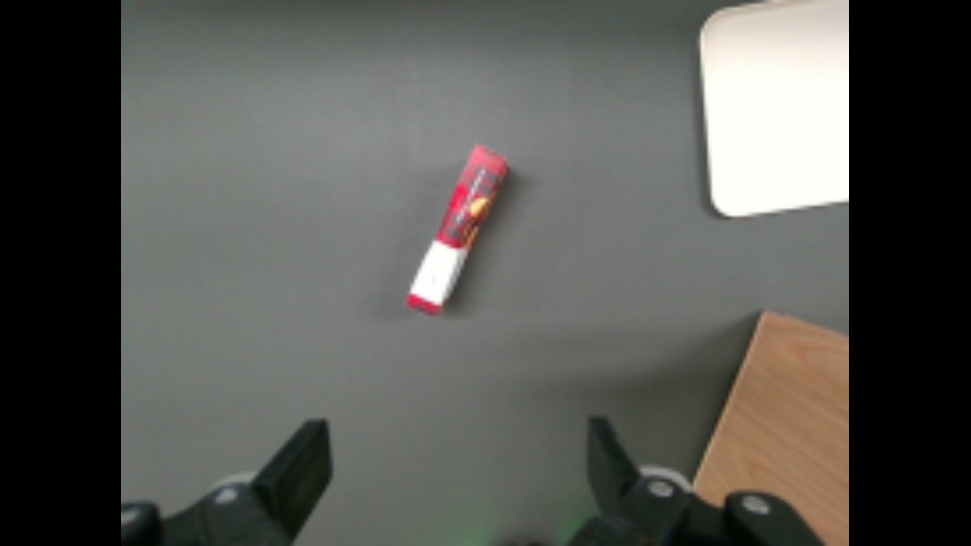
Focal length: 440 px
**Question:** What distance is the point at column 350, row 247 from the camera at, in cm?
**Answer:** 63.1 centimeters

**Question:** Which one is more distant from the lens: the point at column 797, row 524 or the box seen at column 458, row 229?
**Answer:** the box seen at column 458, row 229

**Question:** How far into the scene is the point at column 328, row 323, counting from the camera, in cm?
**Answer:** 65.0 centimeters

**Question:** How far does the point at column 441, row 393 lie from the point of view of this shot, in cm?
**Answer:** 65.9 centimeters

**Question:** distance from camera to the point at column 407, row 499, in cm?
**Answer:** 69.0 centimeters

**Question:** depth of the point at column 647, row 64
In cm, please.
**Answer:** 57.8 centimeters

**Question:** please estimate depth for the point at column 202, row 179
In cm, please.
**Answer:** 62.5 centimeters

